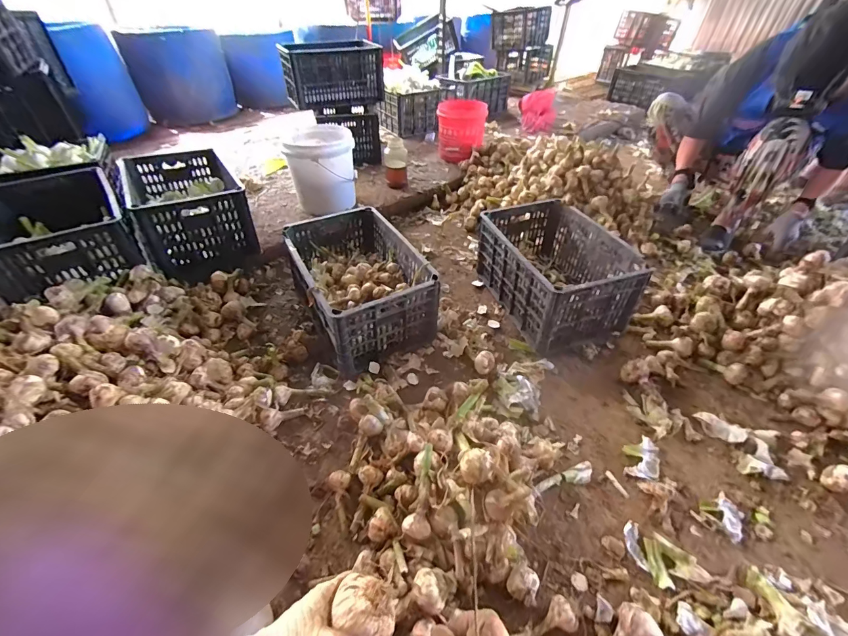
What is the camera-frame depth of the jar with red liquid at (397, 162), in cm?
150.3
